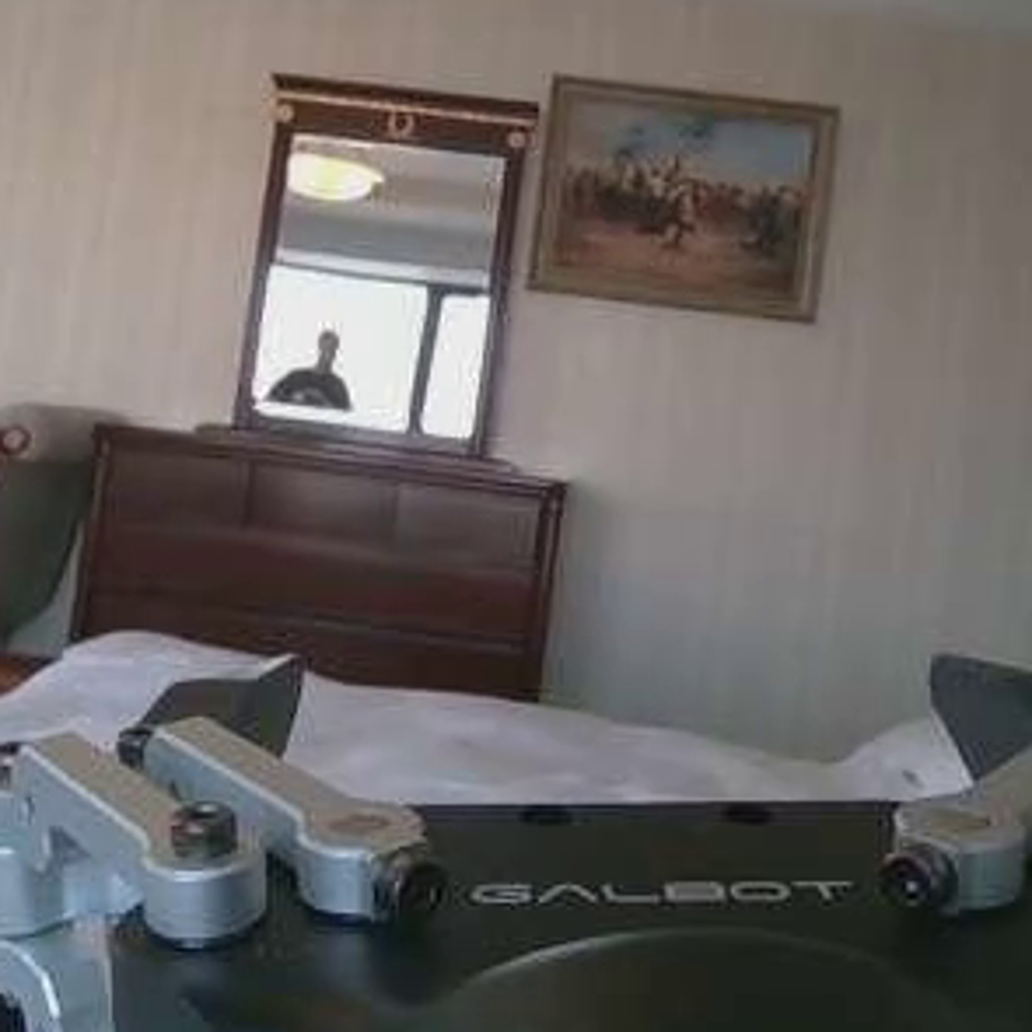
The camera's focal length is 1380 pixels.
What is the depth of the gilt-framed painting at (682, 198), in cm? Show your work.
True span: about 76.3 cm
Edge pixels: (544, 183), (822, 214)
Span in pixels = sqrt((822 - 544)^2 + (214 - 183)^2) = 280 px
Depth = focal length * true span / span in pixels = 1380 * 76.3 / 280 = 376.1 cm
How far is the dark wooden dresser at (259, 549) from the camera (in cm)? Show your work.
True span: about 111.0 cm
Edge pixels: (89, 528), (550, 587)
Span in pixels = sqrt((550 - 89)^2 + (587 - 528)^2) = 465 px
Depth = focal length * true span / span in pixels = 1380 * 111.0 / 465 = 329.4 cm
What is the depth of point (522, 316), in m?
3.761
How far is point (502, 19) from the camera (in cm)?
381.2
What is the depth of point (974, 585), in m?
3.689
